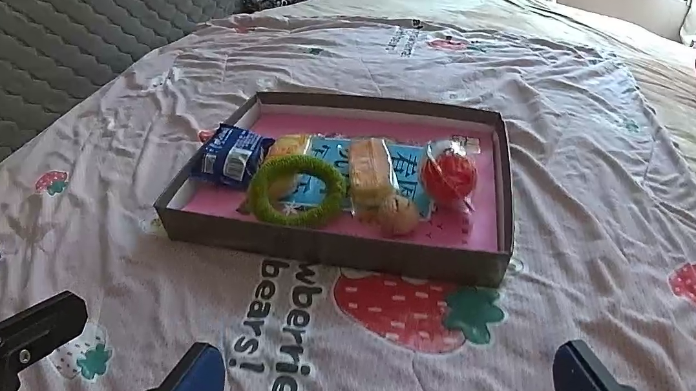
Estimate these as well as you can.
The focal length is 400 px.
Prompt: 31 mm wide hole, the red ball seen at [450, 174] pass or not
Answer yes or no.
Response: no

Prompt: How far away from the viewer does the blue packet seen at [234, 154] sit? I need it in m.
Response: around 0.362 m

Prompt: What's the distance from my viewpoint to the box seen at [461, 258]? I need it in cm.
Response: around 28.0 cm

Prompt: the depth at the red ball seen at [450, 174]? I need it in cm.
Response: around 31.4 cm

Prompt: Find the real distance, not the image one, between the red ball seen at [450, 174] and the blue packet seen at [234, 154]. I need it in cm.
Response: around 20.8 cm

